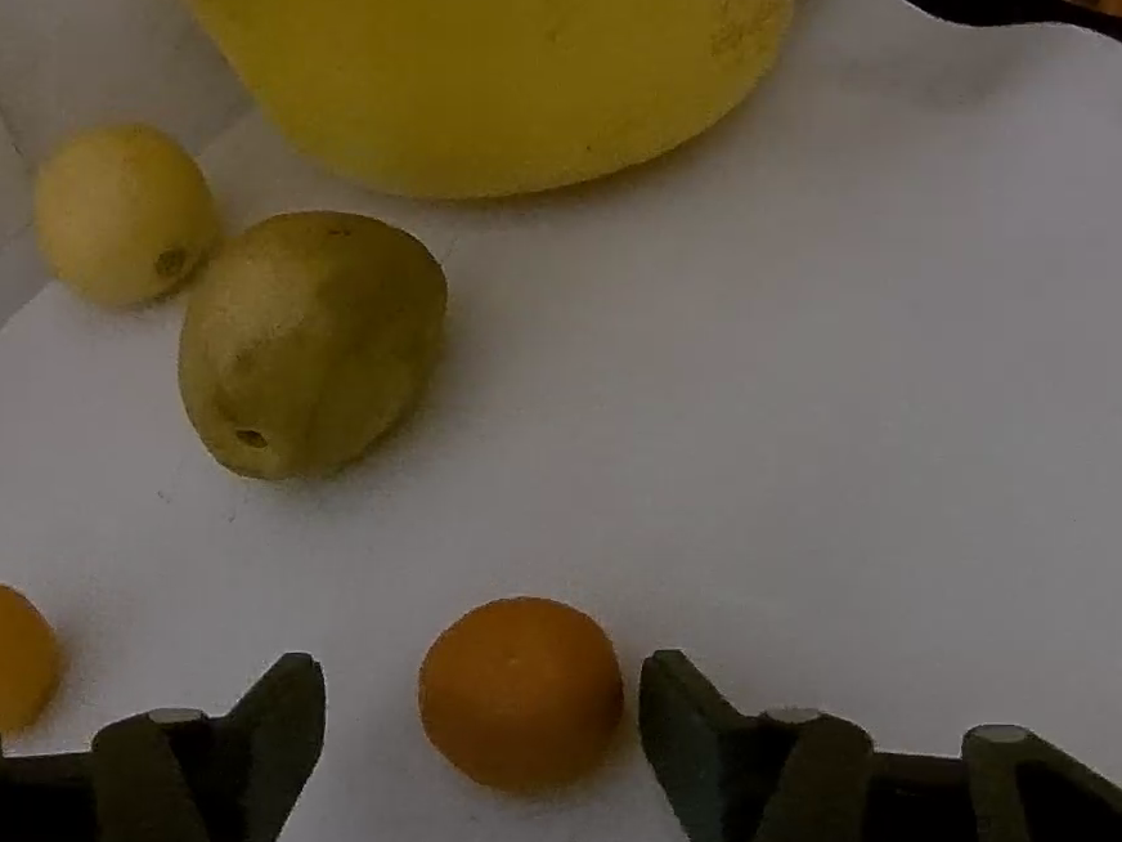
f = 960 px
At a 1 cm opening, is the small round orange at (521, 694) narrow enough for the gripper fingers? Answer: No
relative to the small round orange at (521, 694), is the yellow plastic bowl at (515, 49) down or up in the photo Answer: Up
